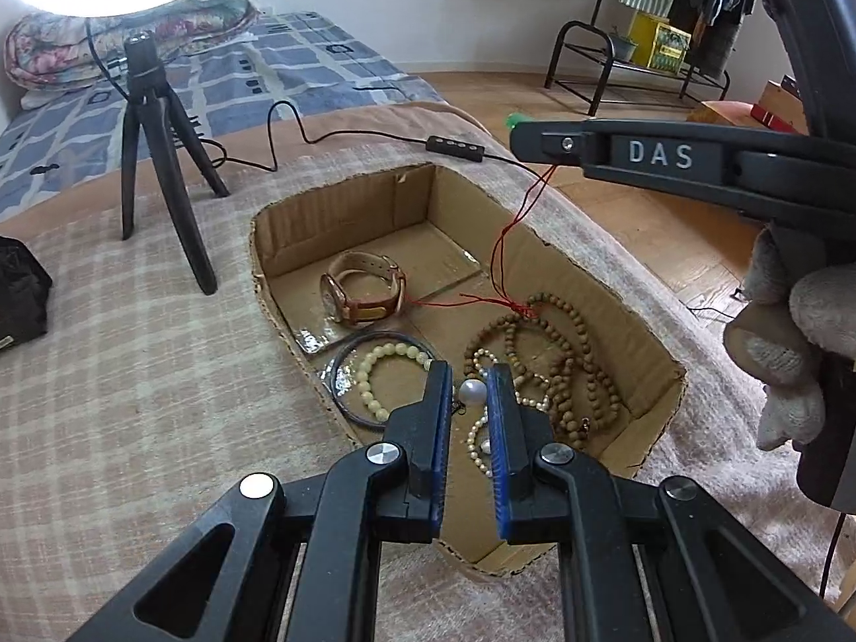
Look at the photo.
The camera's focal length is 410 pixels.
<question>Scanning the photo bottom row first and moving up, which gets encountered later, the watch near (341, 309) or the black tripod near (154, 106)?</question>
<answer>the black tripod</answer>
<question>With a single light equally far from each, which of the watch near (341, 309) or the box near (661, 43) would shade a bigger patch of the surface behind it?</question>
<answer>the box</answer>
<question>In image coordinates where y increases downward, which object has the bigger y value: the black tripod near (154, 106) or the watch near (341, 309)?</question>
<answer>the watch</answer>
<question>Were the watch near (341, 309) and the black tripod near (154, 106) swapped, would the camera then see the watch near (341, 309) to the right or left of the black tripod near (154, 106)?</question>
<answer>left</answer>
<question>Scanning the image right to left, which of the black tripod near (154, 106) or the watch near (341, 309) would the arm reach last?</question>
<answer>the black tripod</answer>
<question>To hold on to the box near (661, 43) for as long as possible while panning, which way should the camera go, right or left?</question>
<answer>right</answer>
